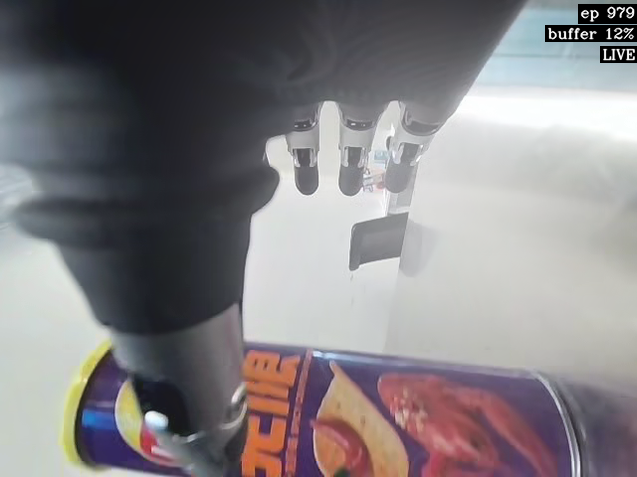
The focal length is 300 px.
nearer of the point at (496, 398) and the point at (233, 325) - The point at (233, 325).
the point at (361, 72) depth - 61 mm.
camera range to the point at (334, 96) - 66 mm.
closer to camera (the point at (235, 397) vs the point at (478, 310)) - The point at (235, 397).
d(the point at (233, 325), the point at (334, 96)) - 57 mm.
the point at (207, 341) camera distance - 68 mm.
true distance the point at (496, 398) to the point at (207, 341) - 111 mm.
